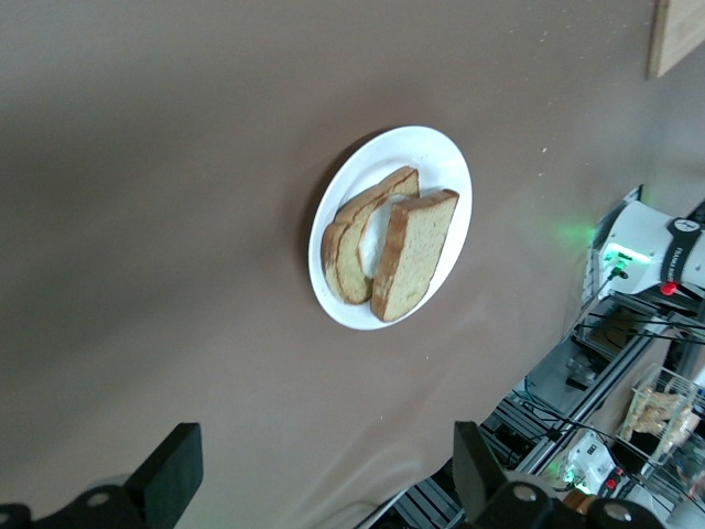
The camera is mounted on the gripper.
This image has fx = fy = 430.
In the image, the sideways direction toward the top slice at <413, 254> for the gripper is right.
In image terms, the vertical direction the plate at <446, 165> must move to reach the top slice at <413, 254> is down.
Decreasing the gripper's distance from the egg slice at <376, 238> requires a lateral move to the right.
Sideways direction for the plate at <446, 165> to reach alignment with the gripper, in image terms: left.
